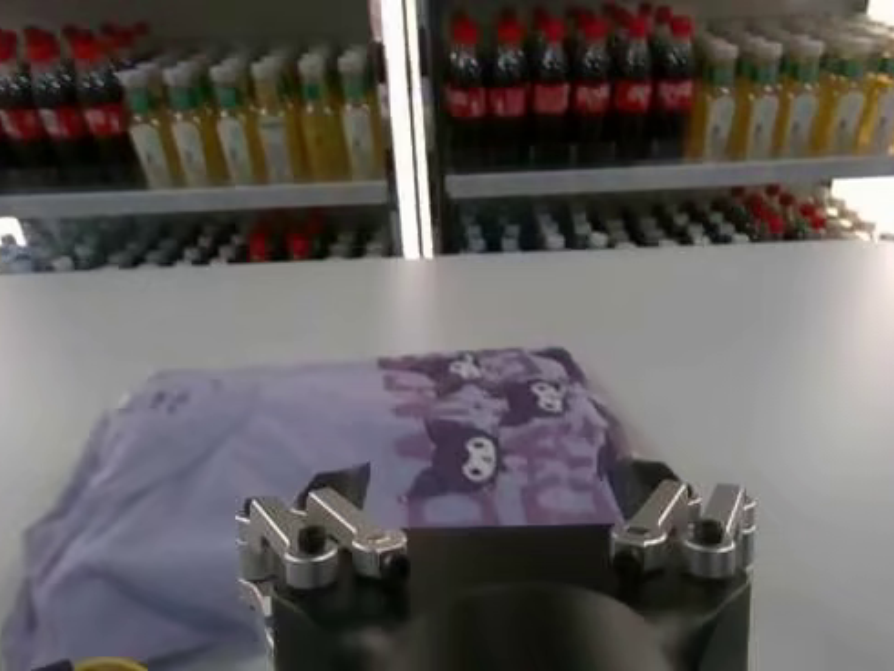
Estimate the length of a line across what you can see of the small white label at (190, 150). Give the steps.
Physical size ≈ 10.6 cm
Endpoints: (183, 122), (200, 185)
Size in the image = √((200 − 183)² + (185 − 122)²) = 65 px
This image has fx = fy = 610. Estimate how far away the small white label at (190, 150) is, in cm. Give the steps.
Depth = focal length × physical size ÷ size in the image = 610 × 10.6 ÷ 65 = 99.5 cm
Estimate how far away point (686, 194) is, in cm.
133.4
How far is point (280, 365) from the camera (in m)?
0.393
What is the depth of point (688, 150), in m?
1.084
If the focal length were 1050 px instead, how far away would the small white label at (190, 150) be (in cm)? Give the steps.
Depth = focal length × physical size ÷ size in the image = 1050 × 10.6 ÷ 65 = 171.2 cm
